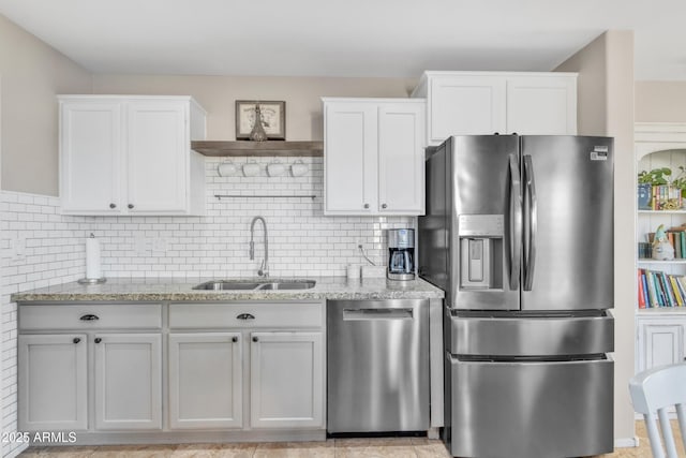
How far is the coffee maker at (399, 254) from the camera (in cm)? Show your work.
Edges: (400, 228), (401, 280)
Actual span: about 36.7 cm
Span in the image = sqrt((401 - 400)^2 + (280 - 228)^2) = 52 px
Focal length: about 430 px
Distance from the camera = focal length * actual span / span in the image = 430 * 36.7 / 52 = 303.5 cm
